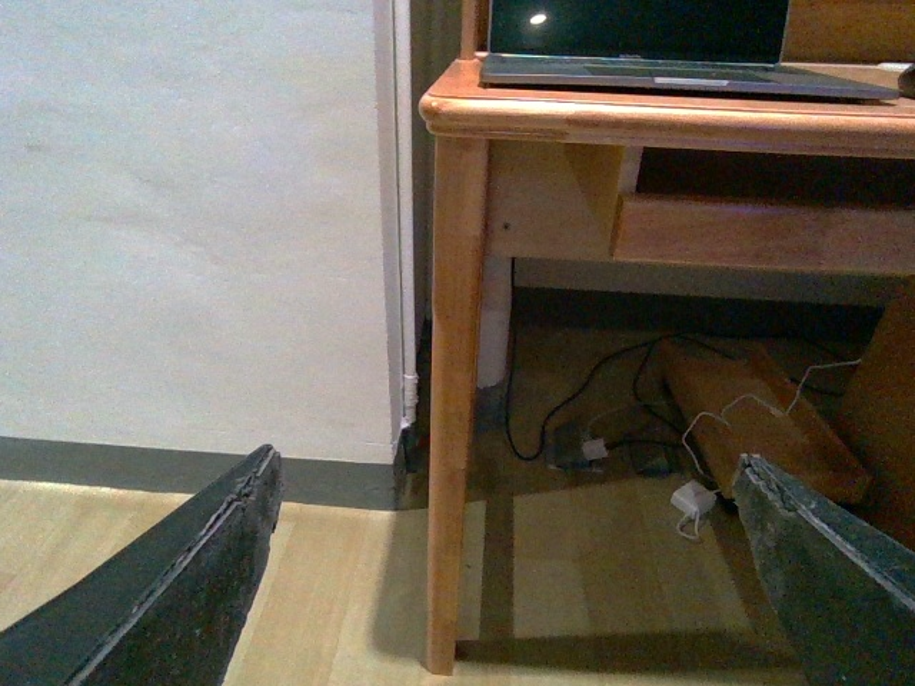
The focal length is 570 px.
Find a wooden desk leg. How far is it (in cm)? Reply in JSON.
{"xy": [459, 242], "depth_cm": 44.0}
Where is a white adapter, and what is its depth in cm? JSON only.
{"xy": [691, 499], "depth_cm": 103.5}
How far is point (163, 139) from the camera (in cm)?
69.6
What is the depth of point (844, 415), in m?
1.153
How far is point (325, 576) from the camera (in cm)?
90.2
